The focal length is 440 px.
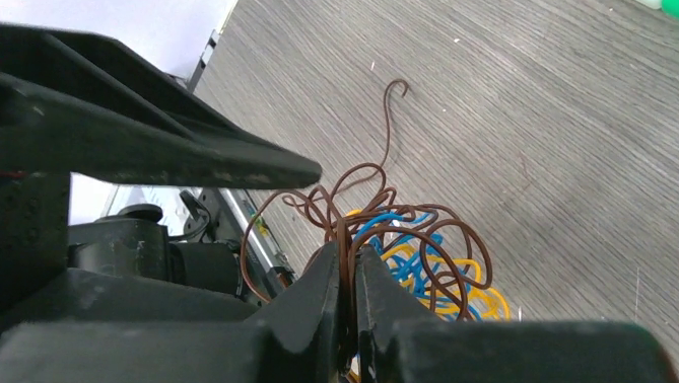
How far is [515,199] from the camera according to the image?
243mm

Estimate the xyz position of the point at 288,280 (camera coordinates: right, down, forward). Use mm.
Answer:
(-43, 75, 373)

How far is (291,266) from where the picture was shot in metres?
0.369

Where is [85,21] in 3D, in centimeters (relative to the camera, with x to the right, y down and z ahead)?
(-28.4, -19.0, 50.1)

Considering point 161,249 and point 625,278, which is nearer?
point 625,278

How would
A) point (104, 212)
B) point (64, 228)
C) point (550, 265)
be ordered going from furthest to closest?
point (104, 212) > point (550, 265) > point (64, 228)

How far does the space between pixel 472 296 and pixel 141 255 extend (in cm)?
22.8

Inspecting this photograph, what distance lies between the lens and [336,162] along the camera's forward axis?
34.5 cm

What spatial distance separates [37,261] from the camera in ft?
0.457

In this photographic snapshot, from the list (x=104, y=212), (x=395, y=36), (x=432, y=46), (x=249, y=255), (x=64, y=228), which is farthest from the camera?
(x=104, y=212)

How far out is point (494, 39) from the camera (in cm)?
26.2

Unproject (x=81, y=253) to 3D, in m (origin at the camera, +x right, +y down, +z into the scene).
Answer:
(-0.175, 0.042, 0.302)

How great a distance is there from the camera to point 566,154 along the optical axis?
227 mm

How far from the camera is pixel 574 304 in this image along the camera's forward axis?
0.216 metres

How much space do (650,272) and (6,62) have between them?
0.815 ft

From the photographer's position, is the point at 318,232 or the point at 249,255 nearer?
the point at 318,232

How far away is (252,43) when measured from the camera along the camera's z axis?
0.445 m

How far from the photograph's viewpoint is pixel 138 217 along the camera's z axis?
1.134 feet

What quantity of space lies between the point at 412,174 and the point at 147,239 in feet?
0.646

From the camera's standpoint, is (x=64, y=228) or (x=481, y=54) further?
(x=481, y=54)

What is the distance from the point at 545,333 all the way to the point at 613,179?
0.215 m

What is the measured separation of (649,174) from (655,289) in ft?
0.175

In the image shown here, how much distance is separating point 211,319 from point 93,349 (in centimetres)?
11.9
